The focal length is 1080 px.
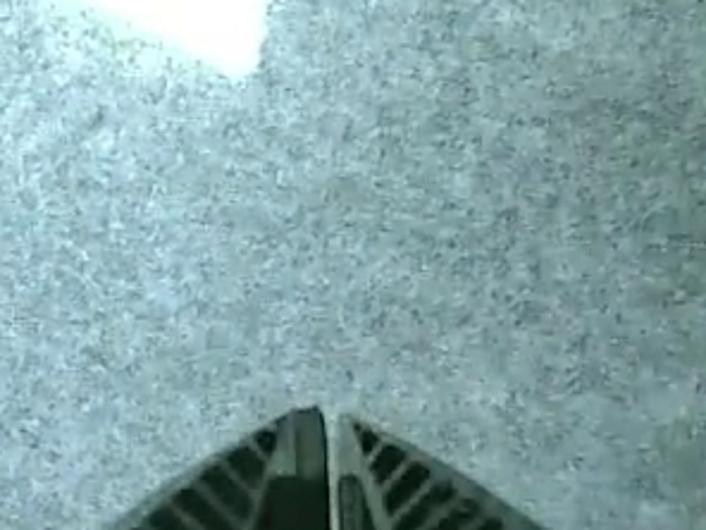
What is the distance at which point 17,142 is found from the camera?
10.92 inches

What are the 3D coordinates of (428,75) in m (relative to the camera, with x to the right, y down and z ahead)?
(0.018, -0.045, 0.259)

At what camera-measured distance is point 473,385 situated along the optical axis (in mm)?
260

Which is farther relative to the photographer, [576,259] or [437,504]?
[576,259]

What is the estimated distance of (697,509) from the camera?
0.829ft

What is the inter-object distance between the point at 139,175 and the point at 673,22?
134mm

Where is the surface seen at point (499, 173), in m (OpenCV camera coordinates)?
(0.035, -0.022, 0.257)

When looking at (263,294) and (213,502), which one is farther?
(263,294)

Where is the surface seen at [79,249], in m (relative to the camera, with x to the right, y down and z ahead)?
(-0.069, -0.004, 0.275)

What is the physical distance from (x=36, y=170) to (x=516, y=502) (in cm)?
14.5

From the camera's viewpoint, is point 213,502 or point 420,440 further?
point 420,440

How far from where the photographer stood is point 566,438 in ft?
0.844

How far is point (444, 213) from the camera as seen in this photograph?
0.852ft

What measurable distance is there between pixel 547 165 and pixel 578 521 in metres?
0.084

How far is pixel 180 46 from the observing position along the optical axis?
0.883 ft

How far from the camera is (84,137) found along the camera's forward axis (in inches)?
10.80

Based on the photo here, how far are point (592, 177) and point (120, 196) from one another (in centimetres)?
11.6

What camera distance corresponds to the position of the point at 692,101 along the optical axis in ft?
0.817

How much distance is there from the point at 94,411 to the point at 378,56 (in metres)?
0.114

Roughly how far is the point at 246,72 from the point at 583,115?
8.2cm

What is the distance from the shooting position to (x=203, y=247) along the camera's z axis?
0.886 ft
